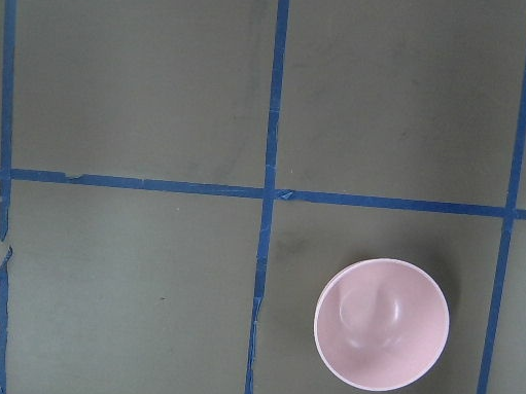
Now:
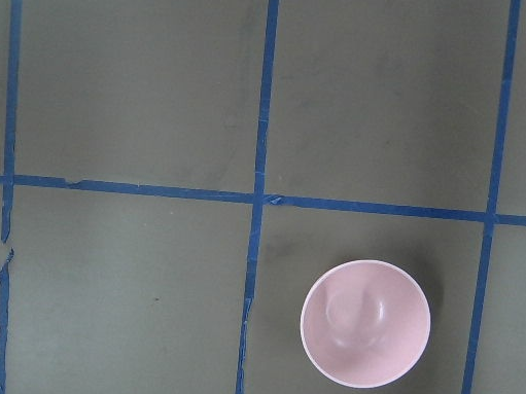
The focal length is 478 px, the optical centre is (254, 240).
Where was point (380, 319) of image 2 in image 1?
[395, 319]
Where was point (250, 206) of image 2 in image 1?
[260, 201]
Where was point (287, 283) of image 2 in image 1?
[298, 281]
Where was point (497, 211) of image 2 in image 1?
[517, 206]
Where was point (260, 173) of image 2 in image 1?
[271, 166]
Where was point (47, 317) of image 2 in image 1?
[49, 317]
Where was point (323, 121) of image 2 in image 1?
[337, 112]
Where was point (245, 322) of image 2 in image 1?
[255, 322]
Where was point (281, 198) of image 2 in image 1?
[292, 192]
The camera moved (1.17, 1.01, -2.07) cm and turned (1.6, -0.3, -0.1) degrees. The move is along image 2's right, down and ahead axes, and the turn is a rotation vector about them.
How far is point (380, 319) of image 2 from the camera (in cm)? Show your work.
In image 1: (395, 319)
Lens distortion: small
With the camera's turn undone = (395, 319) rotated by (-1.6, 0.3, 0.1) degrees = (398, 333)
Shift in x = 398 - 380 = 18 px
Pixels from centre = 398 - 254 = 144 px
Depth = (focal length · move right - pixels from centre · move ahead) / shift = (478 · 1.17 - 144 · (-2.07)) / 18 = (559.26 - (-298.08)) / 18 = 857.34 / 18 = 47.6 cm
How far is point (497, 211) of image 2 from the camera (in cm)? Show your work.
In image 1: (517, 206)
Lens distortion: small
With the camera's turn undone = (517, 206) rotated by (-1.6, 0.3, 0.1) degrees = (520, 220)
Shift in x = 520 - 497 = 23 px
Pixels from centre = 520 - 254 = 266 px
Depth = (focal length · move right - pixels from centre · move ahead) / shift = (478 · 1.17 - 266 · (-2.07)) / 23 = (559.26 - (-550.62)) / 23 = 1109.88 / 23 = 48.3 cm
